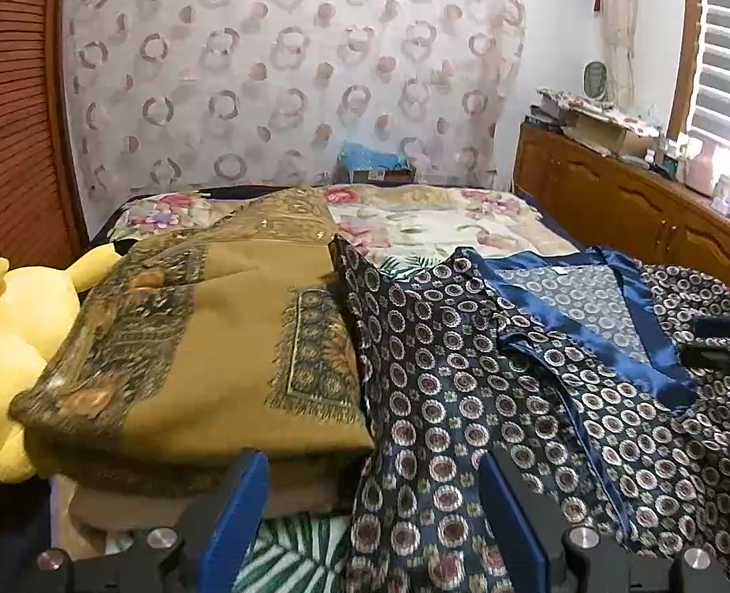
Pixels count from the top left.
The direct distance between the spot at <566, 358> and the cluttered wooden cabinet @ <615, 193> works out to 161 centimeters.
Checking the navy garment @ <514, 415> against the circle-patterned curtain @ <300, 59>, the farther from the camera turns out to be the circle-patterned curtain.
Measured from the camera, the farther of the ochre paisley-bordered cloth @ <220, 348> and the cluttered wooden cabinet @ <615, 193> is the cluttered wooden cabinet.
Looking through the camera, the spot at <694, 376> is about 26 centimeters away.
